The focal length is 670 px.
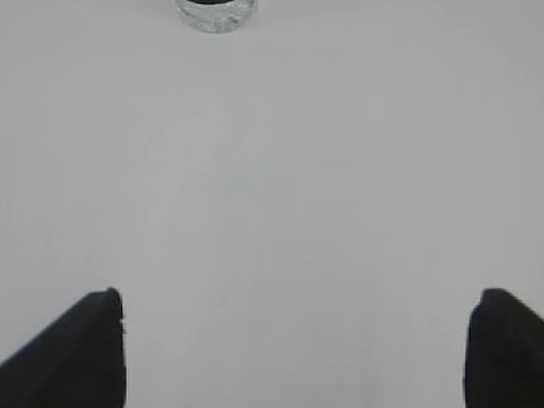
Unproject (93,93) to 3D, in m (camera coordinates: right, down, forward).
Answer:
(-0.120, -0.075, 0.452)

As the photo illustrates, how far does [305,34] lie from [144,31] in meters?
0.118

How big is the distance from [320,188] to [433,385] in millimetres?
132

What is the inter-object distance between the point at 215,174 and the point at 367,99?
12.0 cm

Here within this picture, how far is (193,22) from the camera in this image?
0.484 meters

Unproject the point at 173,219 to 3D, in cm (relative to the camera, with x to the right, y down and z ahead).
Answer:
(-5.7, 0.9, 38.8)

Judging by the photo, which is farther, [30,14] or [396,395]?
[30,14]

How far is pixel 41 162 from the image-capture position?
1.357 feet

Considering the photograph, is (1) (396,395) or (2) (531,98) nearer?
(1) (396,395)

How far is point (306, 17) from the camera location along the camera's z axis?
502 mm

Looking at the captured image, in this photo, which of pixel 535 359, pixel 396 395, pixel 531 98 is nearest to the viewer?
pixel 535 359

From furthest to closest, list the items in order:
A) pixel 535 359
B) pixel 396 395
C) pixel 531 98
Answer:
pixel 531 98 > pixel 396 395 > pixel 535 359

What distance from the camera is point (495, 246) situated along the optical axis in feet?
1.234

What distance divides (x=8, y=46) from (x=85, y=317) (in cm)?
42.0

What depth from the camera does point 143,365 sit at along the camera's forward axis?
33.6cm

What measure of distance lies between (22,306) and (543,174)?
30.9cm

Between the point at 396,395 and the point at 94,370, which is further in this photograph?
the point at 396,395

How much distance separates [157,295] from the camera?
35.9 centimetres

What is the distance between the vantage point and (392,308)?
1.161 ft

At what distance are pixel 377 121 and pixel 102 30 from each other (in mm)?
212

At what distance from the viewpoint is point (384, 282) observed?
363mm

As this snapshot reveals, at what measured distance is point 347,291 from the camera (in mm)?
360

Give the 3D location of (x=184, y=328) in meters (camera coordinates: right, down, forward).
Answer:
(-0.045, 0.064, 0.348)
